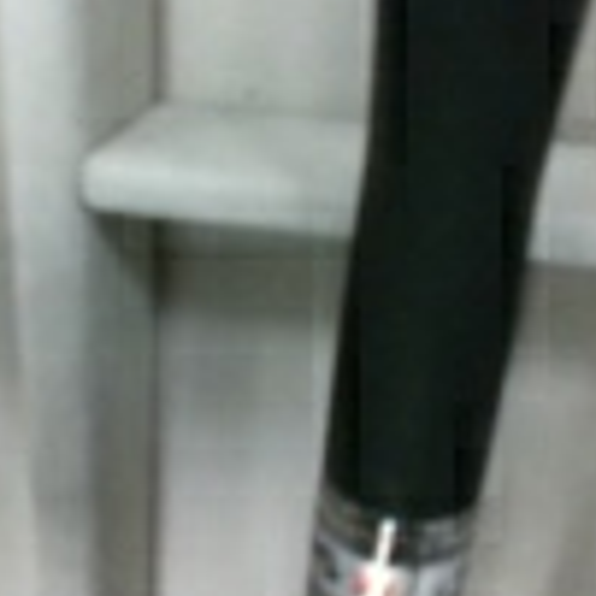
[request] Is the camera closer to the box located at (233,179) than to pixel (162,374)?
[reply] yes
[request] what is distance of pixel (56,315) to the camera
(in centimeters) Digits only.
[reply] 6.8
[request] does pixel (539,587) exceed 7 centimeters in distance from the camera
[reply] yes
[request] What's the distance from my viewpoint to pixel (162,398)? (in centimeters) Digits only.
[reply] 9.0
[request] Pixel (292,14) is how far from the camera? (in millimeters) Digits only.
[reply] 72
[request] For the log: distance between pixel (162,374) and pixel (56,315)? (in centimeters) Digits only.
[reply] 2.3
